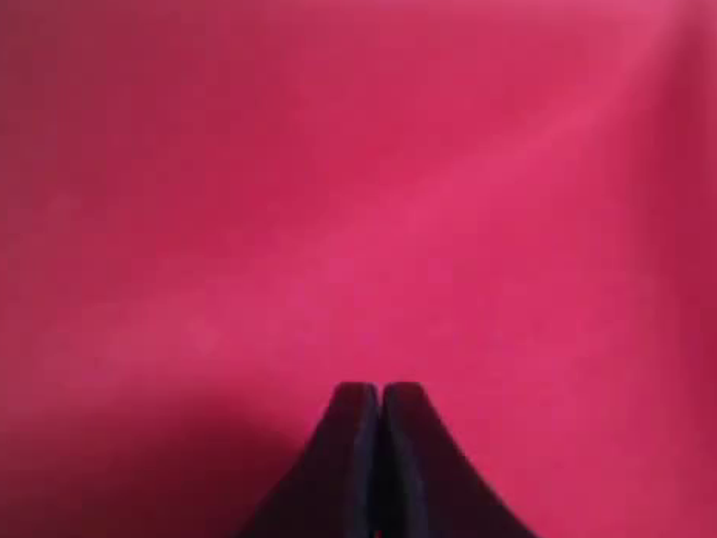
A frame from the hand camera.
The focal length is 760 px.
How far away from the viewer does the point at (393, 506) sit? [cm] 9.4
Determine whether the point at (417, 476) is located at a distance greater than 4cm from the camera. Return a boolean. True
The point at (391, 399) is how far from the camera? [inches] 4.3
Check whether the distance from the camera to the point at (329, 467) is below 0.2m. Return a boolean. True
